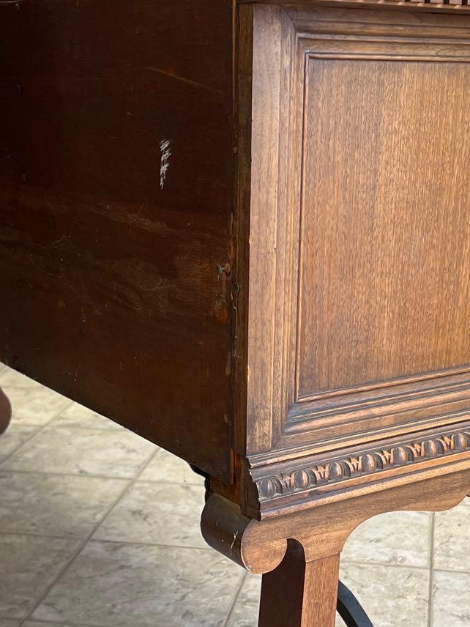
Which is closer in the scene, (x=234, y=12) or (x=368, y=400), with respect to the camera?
(x=234, y=12)

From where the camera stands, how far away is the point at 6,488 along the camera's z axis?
8.11 feet

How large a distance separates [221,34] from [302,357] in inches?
10.6

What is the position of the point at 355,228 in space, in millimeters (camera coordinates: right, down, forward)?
(104, -72, 937)

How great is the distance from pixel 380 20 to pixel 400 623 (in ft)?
4.03

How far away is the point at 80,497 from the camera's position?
7.95 feet

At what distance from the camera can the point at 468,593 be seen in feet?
6.40

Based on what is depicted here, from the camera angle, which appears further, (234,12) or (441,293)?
(441,293)

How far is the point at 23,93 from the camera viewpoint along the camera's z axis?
3.81ft

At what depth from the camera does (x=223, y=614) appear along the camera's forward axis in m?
1.88

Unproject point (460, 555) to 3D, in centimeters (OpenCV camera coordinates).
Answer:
(45, 48, 212)

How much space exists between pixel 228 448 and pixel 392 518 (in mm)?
1514

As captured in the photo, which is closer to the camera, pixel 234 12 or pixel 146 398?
pixel 234 12

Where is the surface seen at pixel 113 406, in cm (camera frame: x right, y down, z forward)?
(-12, 9, 108)

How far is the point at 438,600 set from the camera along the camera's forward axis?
1923 mm

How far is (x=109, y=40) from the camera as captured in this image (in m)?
0.99

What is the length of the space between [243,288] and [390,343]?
7.3 inches

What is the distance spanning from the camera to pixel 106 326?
1070mm

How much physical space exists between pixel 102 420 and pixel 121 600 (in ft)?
3.62

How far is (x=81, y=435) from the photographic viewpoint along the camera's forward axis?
2862mm

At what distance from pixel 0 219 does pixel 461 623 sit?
3.57ft
